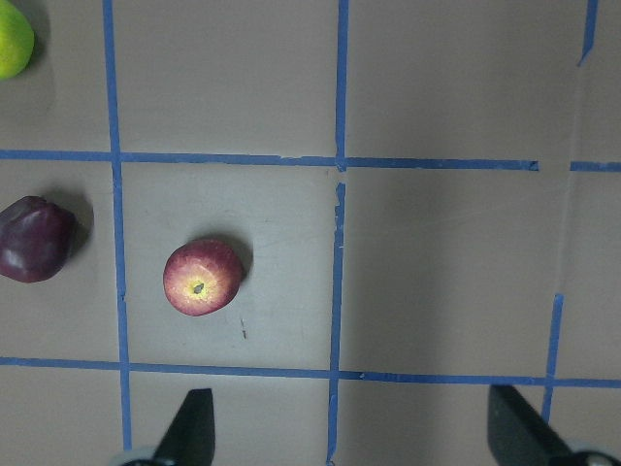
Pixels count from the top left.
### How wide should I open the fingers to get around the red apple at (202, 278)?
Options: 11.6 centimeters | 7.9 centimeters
7.9 centimeters

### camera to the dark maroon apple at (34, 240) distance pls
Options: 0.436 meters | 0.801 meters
0.436 meters

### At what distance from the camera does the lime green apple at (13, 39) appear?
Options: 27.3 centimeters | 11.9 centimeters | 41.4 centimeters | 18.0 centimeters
41.4 centimeters

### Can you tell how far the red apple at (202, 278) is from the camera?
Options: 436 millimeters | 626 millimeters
436 millimeters

